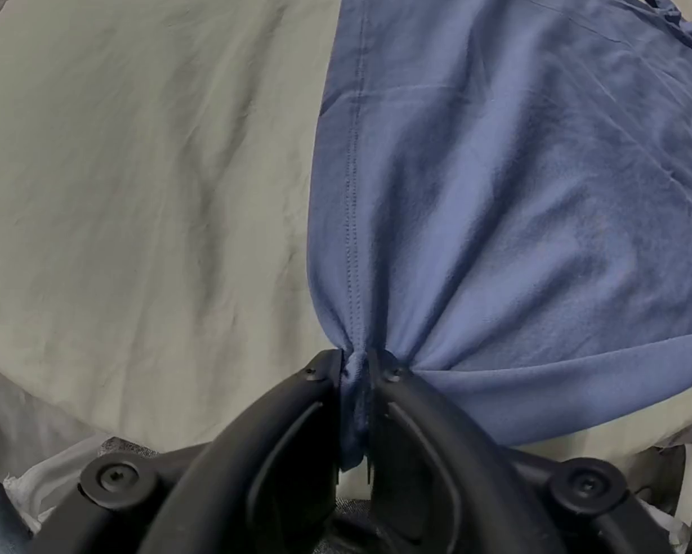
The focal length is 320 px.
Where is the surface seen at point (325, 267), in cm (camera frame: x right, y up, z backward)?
(-0.8, 0.4, -13.3)

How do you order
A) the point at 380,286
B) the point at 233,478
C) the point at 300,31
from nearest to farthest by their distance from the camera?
the point at 233,478, the point at 380,286, the point at 300,31

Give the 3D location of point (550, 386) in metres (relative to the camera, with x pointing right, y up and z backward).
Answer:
(0.102, -0.061, -0.137)

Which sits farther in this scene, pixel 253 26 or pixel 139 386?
pixel 253 26

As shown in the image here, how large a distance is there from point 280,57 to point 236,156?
2.88 inches

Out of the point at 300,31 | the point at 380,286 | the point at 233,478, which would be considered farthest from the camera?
the point at 300,31

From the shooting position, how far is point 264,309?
0.471 feet

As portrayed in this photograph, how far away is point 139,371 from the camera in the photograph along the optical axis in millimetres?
140

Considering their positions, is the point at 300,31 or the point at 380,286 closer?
the point at 380,286

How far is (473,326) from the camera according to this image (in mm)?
136

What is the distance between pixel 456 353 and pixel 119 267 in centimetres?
16.8

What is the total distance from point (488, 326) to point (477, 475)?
0.300 feet

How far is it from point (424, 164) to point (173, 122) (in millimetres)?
139

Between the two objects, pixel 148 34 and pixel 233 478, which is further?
pixel 148 34

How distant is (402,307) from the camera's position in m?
0.136

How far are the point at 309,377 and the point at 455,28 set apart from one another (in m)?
0.208

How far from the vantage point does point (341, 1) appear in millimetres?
162

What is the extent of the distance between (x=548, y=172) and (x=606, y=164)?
0.181 feet

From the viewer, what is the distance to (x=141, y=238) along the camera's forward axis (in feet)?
0.461

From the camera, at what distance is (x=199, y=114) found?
0.491 ft

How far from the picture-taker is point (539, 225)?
14.3cm

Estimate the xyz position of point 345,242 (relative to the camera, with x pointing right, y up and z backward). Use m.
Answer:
(0.000, 0.015, -0.134)

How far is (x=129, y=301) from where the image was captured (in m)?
0.141
